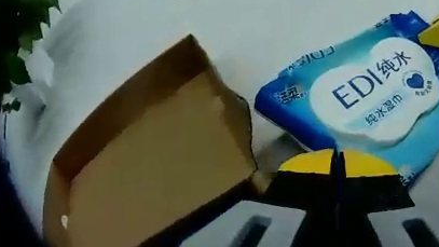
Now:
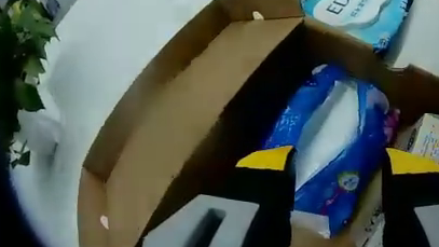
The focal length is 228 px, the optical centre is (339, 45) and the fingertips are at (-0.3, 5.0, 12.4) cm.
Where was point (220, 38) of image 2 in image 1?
[188, 90]
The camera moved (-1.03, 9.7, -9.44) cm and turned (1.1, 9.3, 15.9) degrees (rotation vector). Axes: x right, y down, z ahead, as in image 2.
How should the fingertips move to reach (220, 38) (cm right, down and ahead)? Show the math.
Match in image 1: (188, 90)
Lens distortion: too large to triangulate
Depth by eye ≈ 24.8 cm
Right of the camera ≈ -14.4 cm
Down from the camera ≈ -0.8 cm
From the fingertips = (right, down, depth) - fingertips = (-14.4, -0.8, 24.8) - (-0.3, 5.0, 12.4) = (-14.1, -5.8, 12.4) cm
Would closing now pinch that exact spot? no
